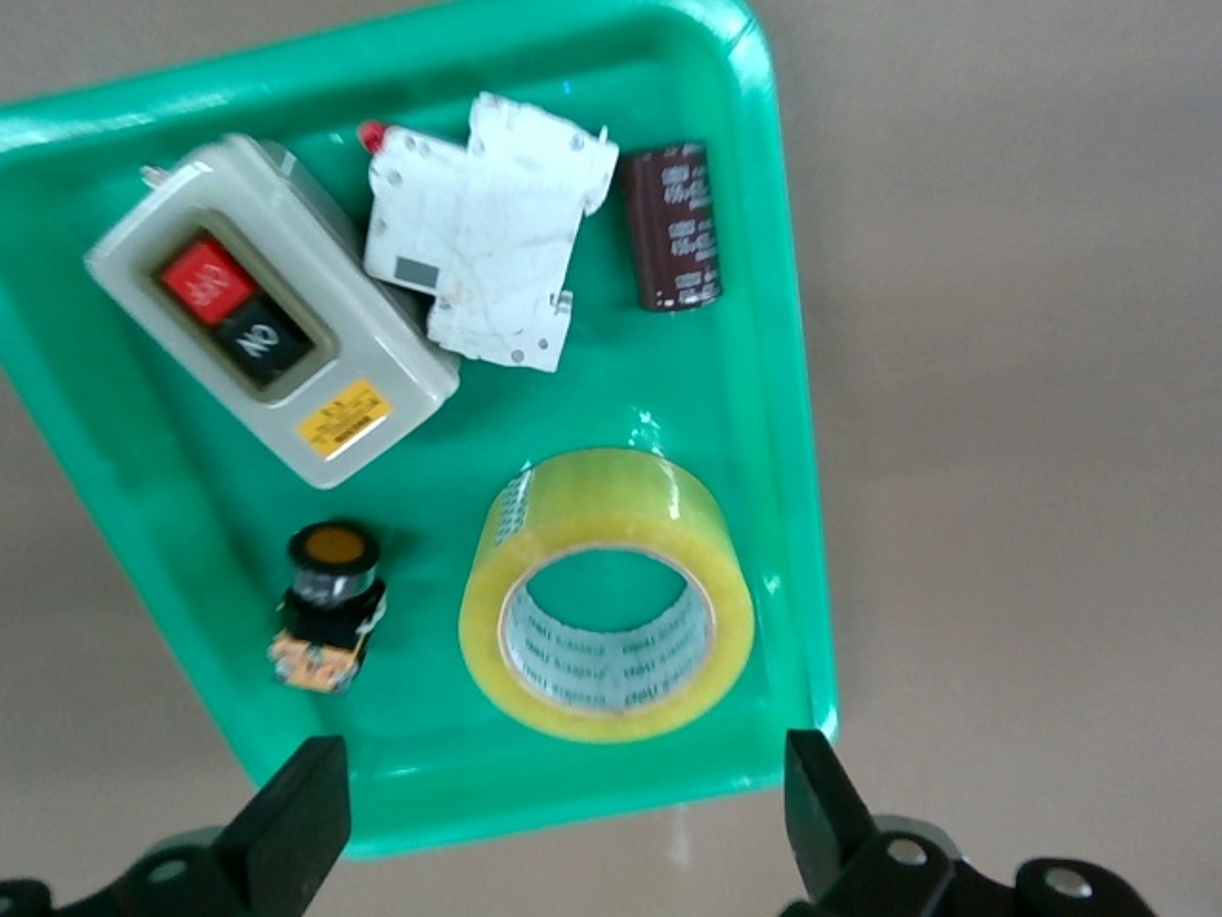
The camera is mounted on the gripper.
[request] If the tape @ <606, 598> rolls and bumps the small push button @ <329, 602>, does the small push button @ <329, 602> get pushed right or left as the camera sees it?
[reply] left
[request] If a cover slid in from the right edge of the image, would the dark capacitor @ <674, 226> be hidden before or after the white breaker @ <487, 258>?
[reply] before
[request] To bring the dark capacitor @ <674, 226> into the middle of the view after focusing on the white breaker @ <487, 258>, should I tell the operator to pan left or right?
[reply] right
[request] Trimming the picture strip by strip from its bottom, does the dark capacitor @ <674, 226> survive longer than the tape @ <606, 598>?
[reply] yes
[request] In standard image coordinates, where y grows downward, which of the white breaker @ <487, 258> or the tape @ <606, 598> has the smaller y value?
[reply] the white breaker
